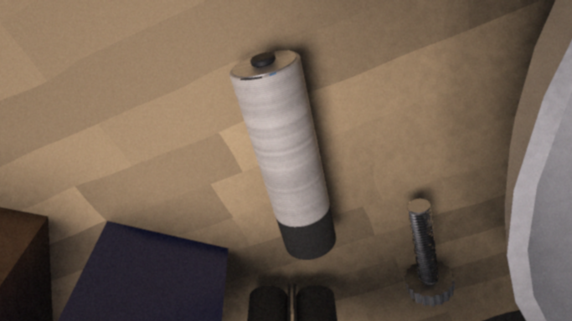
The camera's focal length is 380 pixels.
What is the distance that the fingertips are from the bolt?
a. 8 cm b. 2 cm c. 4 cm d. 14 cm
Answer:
c
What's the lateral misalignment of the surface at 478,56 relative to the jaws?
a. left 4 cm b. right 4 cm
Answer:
b
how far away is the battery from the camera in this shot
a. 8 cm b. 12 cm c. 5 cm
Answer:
a
